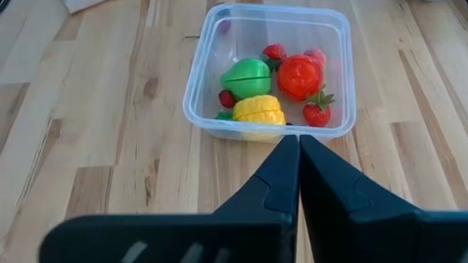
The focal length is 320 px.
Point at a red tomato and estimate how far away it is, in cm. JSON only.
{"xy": [301, 74], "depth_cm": 36.4}
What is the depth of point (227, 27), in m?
0.400
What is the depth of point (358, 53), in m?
0.436
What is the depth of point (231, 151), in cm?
35.4
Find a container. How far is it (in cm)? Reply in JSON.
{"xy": [244, 27], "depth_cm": 40.5}
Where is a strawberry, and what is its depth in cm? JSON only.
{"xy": [316, 110], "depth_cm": 36.1}
